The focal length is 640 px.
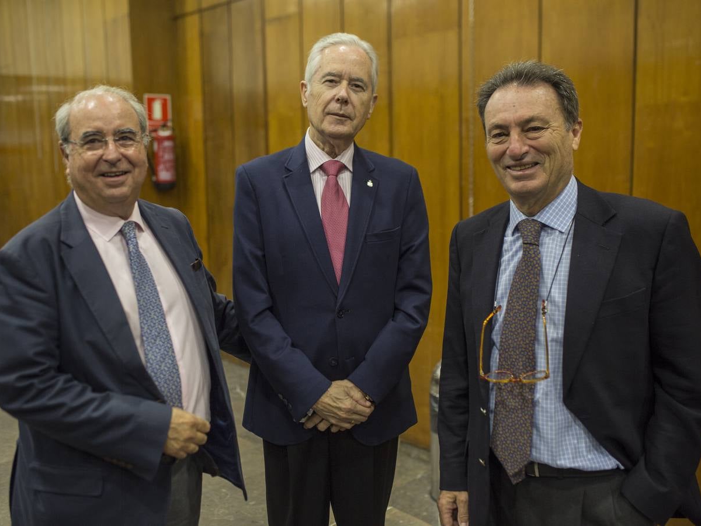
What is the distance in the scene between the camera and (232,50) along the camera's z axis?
4915 mm

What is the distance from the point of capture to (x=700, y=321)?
1391 millimetres

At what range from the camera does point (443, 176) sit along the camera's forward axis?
3517mm

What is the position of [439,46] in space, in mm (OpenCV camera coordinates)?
(475, -1162, 3437)

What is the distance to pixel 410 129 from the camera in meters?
3.65

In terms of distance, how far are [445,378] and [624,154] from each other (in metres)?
1.63

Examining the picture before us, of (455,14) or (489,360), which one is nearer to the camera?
(489,360)

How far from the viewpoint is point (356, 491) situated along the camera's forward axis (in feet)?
6.24

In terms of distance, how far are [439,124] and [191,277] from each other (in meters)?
2.13

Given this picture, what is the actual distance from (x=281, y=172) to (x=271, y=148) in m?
2.85

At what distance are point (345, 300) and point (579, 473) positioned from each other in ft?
2.48

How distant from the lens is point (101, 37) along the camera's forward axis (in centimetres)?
596

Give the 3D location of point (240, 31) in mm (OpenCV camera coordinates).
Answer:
(-834, -1754, 4815)

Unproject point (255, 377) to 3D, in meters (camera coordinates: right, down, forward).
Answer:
(-0.29, 0.34, 1.92)

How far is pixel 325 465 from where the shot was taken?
1893mm

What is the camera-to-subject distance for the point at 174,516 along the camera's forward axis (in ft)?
5.60

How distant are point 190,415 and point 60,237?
54 cm

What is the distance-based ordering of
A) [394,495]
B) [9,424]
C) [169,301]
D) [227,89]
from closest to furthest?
[169,301] → [394,495] → [9,424] → [227,89]

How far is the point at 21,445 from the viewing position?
1.58 meters

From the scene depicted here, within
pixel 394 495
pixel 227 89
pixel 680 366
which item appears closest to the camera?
pixel 680 366

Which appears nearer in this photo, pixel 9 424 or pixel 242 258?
pixel 242 258

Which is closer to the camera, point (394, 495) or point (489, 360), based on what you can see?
point (489, 360)

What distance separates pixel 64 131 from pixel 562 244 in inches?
49.4
